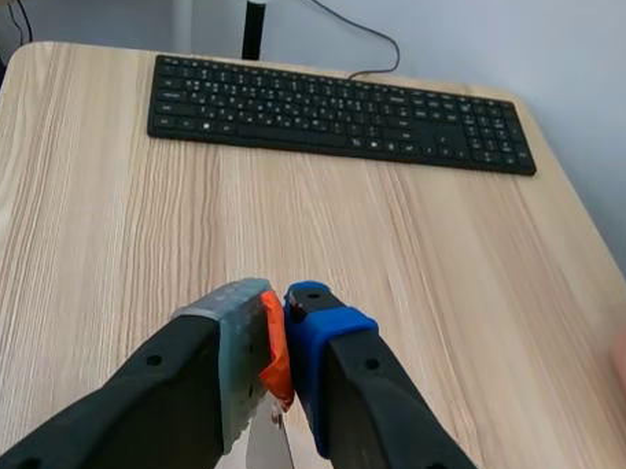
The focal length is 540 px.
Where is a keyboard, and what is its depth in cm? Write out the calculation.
Pixel: (205, 102)
Edges: (151, 94), (524, 138)
Size in the image = √((524 − 151)² + (138 − 94)²) = 376 px
Actual size ≈ 40.9 cm
Depth = focal length × actual size / size in the image = 540 × 40.9 / 376 = 58.7 cm
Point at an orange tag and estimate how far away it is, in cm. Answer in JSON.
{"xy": [275, 376], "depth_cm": 11.5}
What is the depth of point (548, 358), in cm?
45.3
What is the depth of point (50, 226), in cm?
42.7
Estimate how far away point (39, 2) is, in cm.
89.7
